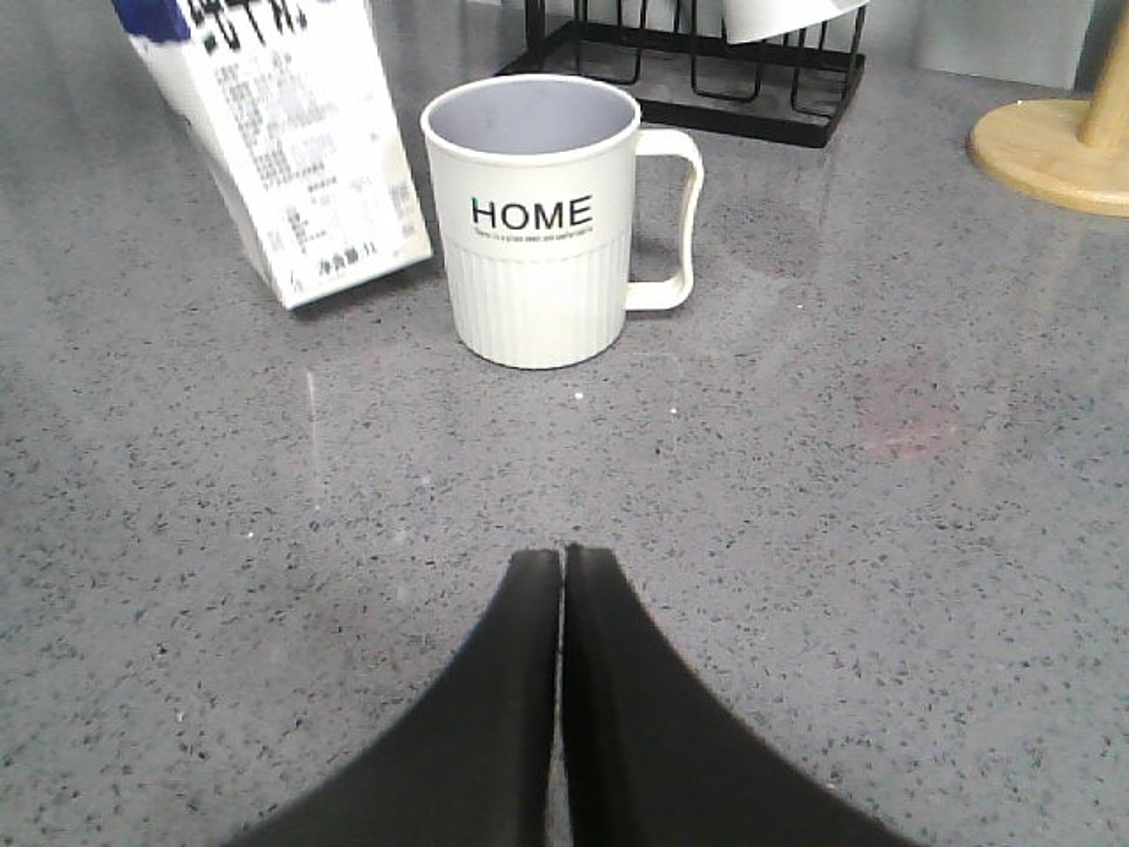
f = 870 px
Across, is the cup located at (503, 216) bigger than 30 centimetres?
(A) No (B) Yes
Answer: (A) No
